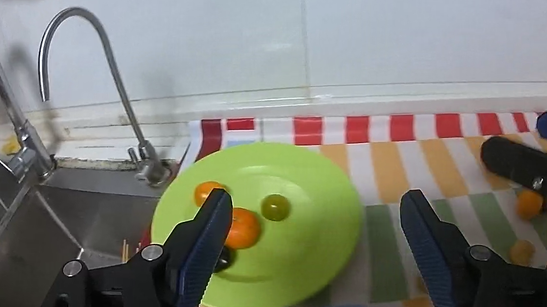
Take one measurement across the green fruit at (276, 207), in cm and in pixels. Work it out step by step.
Real size ≈ 3.0 cm
Opposite edges: (260, 207), (290, 207)
Size in pixels = 290 − 260 = 30 px
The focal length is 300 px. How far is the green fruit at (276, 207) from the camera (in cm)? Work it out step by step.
Depth = focal length × real size / size in pixels = 300 × 3.0 / 30 = 30.0 cm
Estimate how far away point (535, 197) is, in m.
0.26
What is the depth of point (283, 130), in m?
0.42
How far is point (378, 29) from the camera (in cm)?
36.9
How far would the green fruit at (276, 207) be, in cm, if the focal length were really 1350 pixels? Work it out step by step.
Depth = focal length × real size / size in pixels = 1350 × 3.0 / 30 = 135.0 cm
